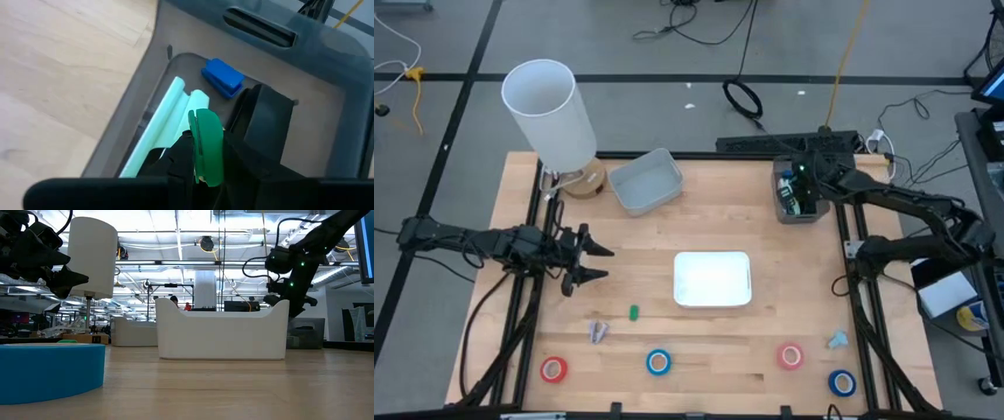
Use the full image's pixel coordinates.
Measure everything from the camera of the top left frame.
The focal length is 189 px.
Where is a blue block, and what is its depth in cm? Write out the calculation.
Position in the image: (222, 77)
Opposite edges: (204, 67), (239, 89)
Span in pixels = sqrt((239 - 204)**2 + (89 - 67)**2) = 41 px
Real span ~ 3.8 cm
Depth = focal length * real span / span in pixels = 189 * 3.8 / 41 = 17.5 cm
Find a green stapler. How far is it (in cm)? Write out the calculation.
Position in the image: (205, 145)
Opposite edges: (204, 108), (212, 186)
Span in pixels = sqrt((212 - 204)**2 + (186 - 108)**2) = 78 px
Real span ~ 4.0 cm
Depth = focal length * real span / span in pixels = 189 * 4.0 / 78 = 9.7 cm
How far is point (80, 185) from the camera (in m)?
0.03
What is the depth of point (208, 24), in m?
0.21
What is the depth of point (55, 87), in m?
0.18
